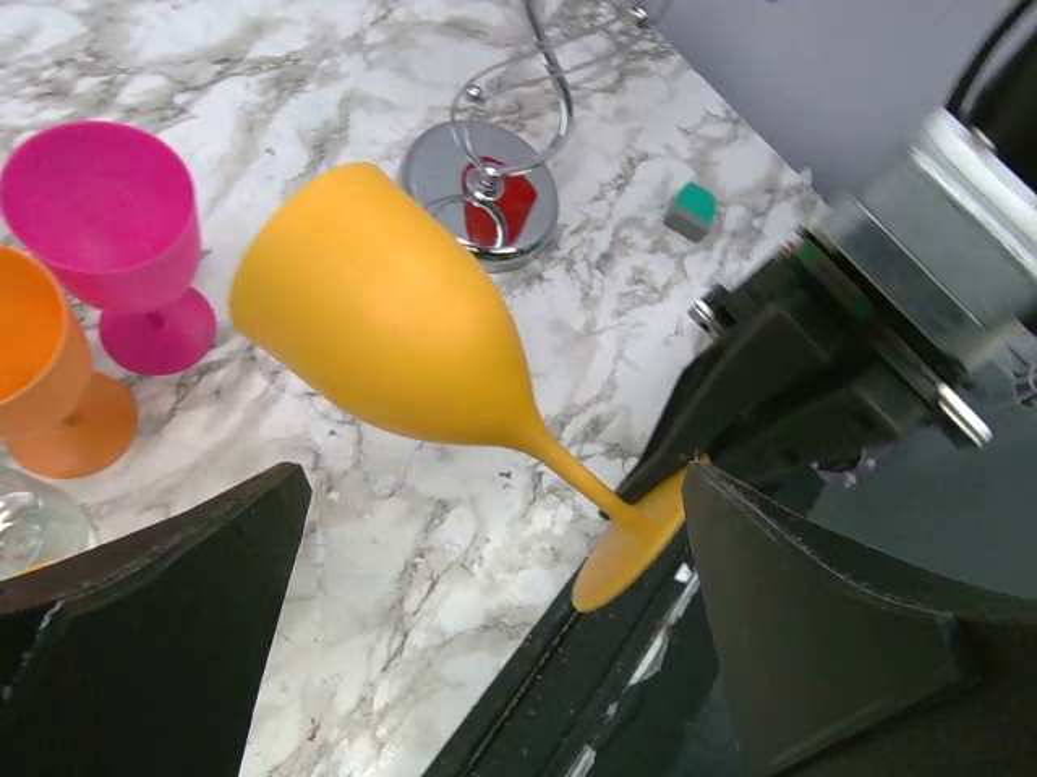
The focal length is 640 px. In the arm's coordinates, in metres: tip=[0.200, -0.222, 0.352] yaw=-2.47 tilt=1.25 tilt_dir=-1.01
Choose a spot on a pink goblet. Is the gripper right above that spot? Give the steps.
Pink goblet: at (94, 193)
Where the gripper would land: (354, 582)
Offset right in the image ≈ -0.169 m
Offset up in the image ≈ 0.188 m
Image right, in the arm's axes = (cos(yaw), sin(yaw)) = (cos(-2.47), sin(-2.47)) = (-0.783, -0.622)
Image up, in the arm's axes = (-sin(yaw), cos(yaw)) = (0.622, -0.783)
Move = offset right × image right + offset up × image up = -0.169 × (-0.783, -0.622) + 0.188 × (0.622, -0.783) = (0.249, -0.042) m
Goal = tip + move = (0.200, -0.222) + (0.249, -0.042) = (0.449, -0.264) m
Distance to move = √(0.249² + (-0.042)²) = 0.253 m
Lined up (within 0.02 m)? 0.253 ≥ 0.02, so no
